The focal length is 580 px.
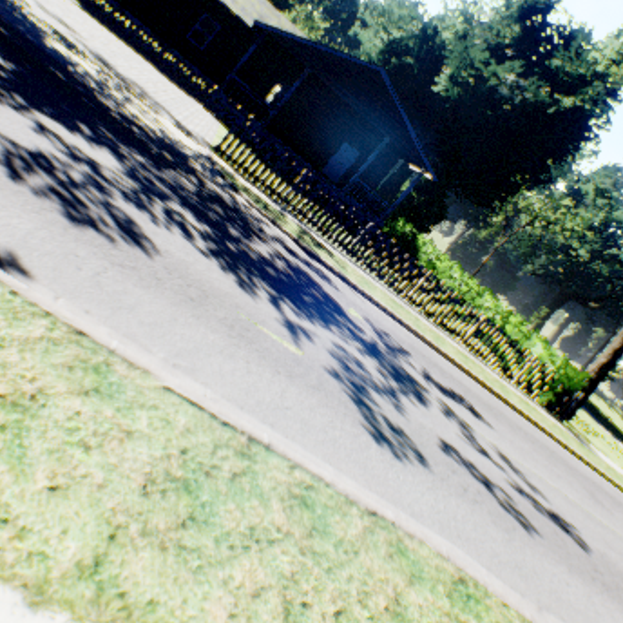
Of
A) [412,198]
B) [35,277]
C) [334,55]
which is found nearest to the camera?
[35,277]

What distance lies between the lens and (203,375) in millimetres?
5116

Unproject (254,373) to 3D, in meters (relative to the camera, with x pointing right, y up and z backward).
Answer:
(-0.53, -0.57, -5.86)

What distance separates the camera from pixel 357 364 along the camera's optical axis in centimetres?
861

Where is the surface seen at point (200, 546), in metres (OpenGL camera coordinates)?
(-0.56, -1.19, -3.30)

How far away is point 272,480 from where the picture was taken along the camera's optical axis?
429 cm

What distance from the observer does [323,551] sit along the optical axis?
4.04 meters

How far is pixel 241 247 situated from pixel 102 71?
26.5ft

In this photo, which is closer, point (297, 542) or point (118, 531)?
point (118, 531)

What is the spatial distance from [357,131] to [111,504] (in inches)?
1214

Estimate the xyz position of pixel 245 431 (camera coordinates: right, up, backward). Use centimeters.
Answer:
(-48, -86, -457)

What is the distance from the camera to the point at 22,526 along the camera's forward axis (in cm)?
267

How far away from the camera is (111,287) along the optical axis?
17.2ft

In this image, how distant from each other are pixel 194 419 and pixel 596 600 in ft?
19.6

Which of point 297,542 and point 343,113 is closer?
point 297,542

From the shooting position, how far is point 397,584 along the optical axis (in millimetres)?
4344

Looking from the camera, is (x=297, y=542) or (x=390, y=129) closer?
(x=297, y=542)

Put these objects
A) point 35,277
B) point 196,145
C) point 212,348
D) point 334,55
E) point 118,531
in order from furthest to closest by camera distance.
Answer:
point 334,55
point 196,145
point 212,348
point 35,277
point 118,531

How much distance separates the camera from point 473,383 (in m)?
14.8

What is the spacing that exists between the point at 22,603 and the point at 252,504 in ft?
5.39

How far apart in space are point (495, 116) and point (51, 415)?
41.1 m

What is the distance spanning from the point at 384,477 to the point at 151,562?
3.42 m

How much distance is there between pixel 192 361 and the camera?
5186 millimetres
